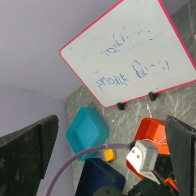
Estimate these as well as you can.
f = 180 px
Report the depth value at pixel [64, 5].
23.5 inches
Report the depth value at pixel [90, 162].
31.3 inches
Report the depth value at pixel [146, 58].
21.3 inches
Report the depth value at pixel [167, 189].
12.3 inches
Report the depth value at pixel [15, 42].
28.0 inches
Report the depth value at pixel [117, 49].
22.6 inches
